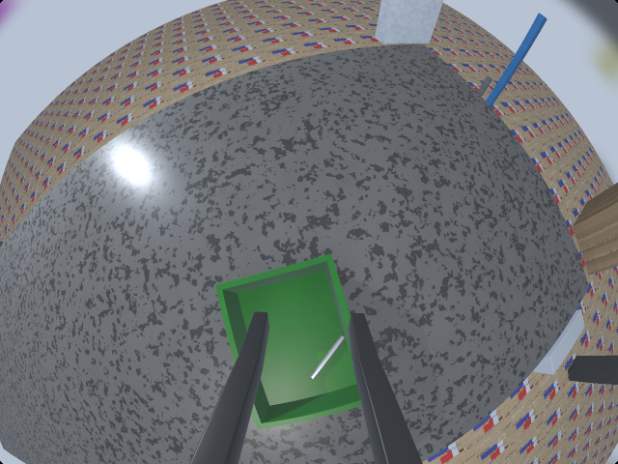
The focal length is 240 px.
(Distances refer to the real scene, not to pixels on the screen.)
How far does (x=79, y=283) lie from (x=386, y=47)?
0.599m

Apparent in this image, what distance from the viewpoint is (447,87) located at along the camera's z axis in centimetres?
29.1

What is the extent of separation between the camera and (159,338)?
185 millimetres

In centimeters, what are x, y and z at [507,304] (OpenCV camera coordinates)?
(21.5, 7.9, 18.8)

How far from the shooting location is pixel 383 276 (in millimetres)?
203

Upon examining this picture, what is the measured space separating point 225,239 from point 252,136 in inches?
4.83

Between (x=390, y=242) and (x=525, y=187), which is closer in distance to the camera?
(x=390, y=242)

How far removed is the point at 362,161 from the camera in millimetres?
241

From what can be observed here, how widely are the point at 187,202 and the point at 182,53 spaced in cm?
269.8

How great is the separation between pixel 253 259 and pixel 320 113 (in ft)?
0.613

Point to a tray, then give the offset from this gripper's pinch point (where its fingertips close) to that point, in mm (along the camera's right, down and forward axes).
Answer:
(294, 340), offset (-12, 49, 81)

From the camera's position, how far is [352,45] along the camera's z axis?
5.559 feet

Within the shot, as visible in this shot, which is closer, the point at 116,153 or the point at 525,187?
the point at 525,187

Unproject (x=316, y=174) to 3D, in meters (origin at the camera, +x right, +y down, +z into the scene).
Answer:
(0.007, -0.058, 0.236)

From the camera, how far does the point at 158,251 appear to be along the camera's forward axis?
0.212 meters

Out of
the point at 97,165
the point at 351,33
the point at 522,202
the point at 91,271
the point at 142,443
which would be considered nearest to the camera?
the point at 142,443

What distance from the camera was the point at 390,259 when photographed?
0.208m

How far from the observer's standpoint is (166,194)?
0.233 metres
